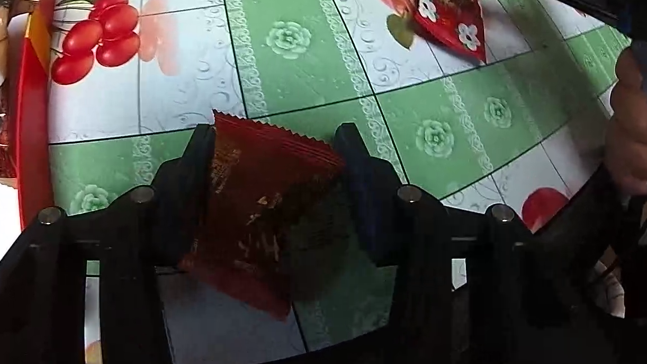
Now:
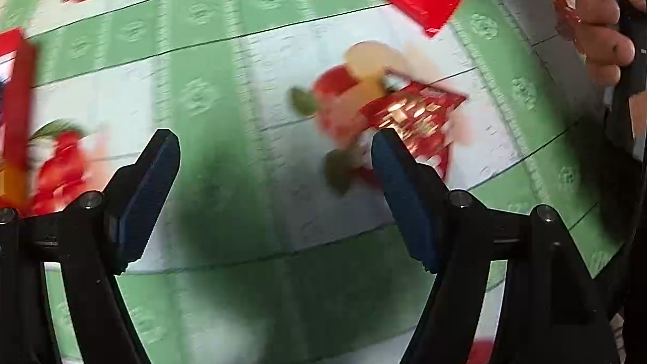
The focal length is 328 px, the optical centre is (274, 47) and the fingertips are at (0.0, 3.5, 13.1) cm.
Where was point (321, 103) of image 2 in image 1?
out of view
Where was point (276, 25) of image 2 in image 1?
out of view
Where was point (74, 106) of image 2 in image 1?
out of view
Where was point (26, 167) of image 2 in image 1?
[54, 29]
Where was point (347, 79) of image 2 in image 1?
out of view
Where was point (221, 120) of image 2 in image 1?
out of view
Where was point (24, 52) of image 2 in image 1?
out of view
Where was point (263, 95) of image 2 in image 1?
out of view
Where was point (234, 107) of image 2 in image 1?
out of view
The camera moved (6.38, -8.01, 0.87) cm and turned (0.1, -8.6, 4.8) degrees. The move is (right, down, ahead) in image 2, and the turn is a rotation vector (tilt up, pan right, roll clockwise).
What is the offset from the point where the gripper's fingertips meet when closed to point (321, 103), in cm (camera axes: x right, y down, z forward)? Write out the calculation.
Match in image 1: out of view, so can't triangulate
Estimated depth ≈ 18.0 cm
Right of the camera = (x - centre x) × depth / focal length = (321 - 274) × 18.0 / 328 = 2.6 cm
Down from the camera = (y - centre y) × depth / focal length = (103 - 47) × 18.0 / 328 = 3.1 cm
Offset = (right, down, depth) - fingertips = (2.6, 3.1, 18.0) - (0.0, 3.5, 13.1) = (2.6, -0.4, 4.9) cm
Between the fingers? no
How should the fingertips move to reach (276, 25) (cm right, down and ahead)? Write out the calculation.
Match in image 1: out of view, so can't triangulate
Estimated depth ≈ 21.8 cm
Right of the camera = (x - centre x) × depth / focal length = (276 - 274) × 21.8 / 328 = 0.1 cm
Down from the camera = (y - centre y) × depth / focal length = (25 - 47) × 21.8 / 328 = -1.5 cm
Offset = (right, down, depth) - fingertips = (0.1, -1.5, 21.8) - (0.0, 3.5, 13.1) = (0.1, -5.0, 8.7) cm
Between the fingers? no
